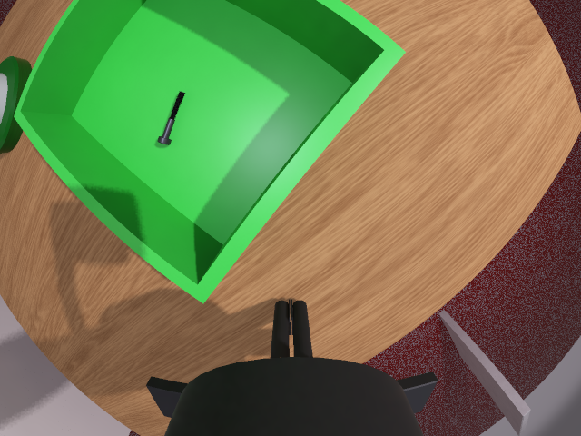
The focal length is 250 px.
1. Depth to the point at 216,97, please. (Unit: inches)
4.5 in
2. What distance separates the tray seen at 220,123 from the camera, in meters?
0.118 m
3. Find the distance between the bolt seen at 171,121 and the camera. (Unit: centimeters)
11.2 cm
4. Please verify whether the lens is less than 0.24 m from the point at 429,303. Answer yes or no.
yes
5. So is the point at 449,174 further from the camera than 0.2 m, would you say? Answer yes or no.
no
